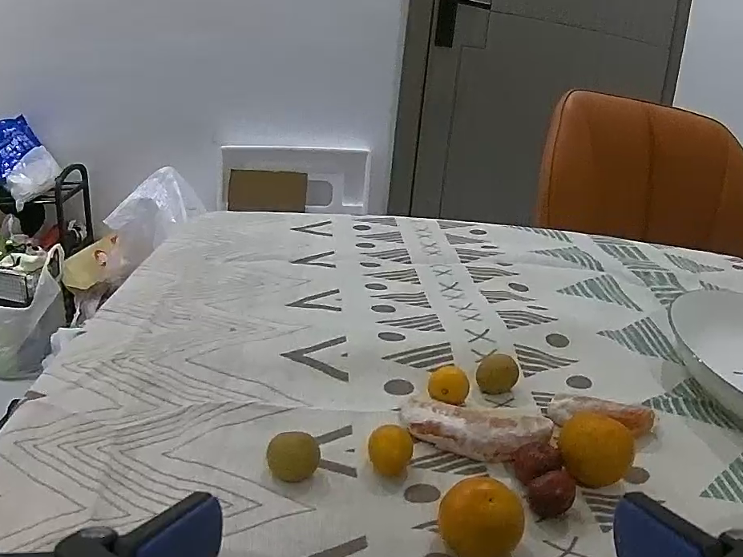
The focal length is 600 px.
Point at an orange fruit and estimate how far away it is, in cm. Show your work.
Location: (482, 513)
Edges: (438, 519), (524, 519)
Span in pixels = 524 − 438 = 86 px
Actual span ≈ 3.8 cm
Depth = focal length × actual span / span in pixels = 600 × 3.8 / 86 = 26.5 cm
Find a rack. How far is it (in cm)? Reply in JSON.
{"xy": [72, 183], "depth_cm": 159.1}
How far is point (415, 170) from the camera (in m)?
1.77
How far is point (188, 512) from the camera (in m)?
0.12
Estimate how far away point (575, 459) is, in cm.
30.0
